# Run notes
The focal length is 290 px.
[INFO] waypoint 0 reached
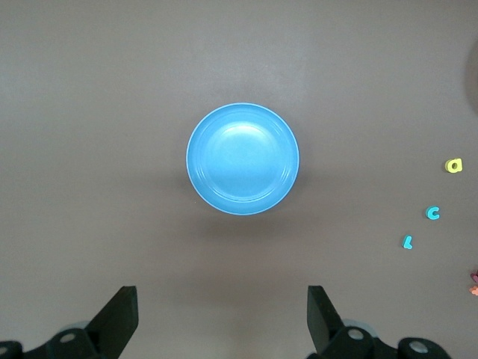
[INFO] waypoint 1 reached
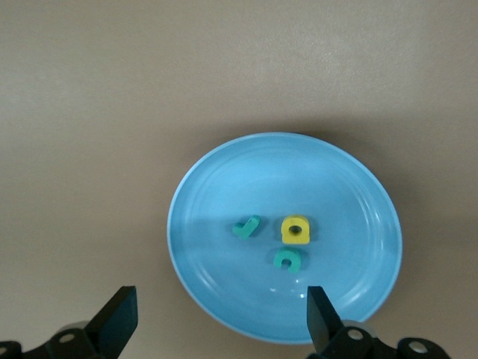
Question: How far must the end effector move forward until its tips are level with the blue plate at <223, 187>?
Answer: 0.096 metres more.

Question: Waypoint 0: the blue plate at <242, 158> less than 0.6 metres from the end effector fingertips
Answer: Yes.

